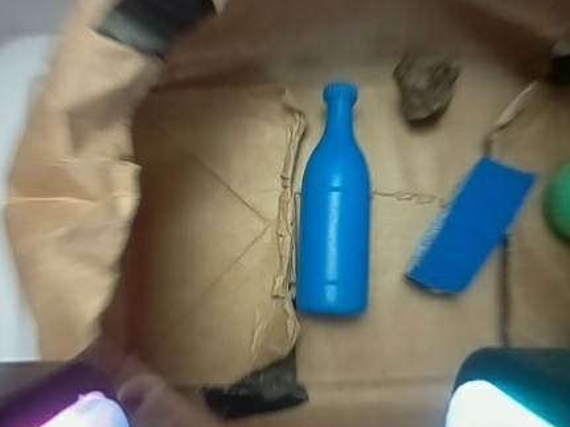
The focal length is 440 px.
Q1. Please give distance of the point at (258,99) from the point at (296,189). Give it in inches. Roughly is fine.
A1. 2 inches.

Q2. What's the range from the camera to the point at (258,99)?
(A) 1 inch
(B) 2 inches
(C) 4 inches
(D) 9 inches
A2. D

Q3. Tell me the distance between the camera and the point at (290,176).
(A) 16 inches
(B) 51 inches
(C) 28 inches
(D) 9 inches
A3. D

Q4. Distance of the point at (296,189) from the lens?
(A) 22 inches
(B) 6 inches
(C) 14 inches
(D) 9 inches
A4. D

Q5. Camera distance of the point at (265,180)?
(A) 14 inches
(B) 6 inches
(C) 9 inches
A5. C

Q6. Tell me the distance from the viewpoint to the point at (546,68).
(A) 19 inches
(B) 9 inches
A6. B

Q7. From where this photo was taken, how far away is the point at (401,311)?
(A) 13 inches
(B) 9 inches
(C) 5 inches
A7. B

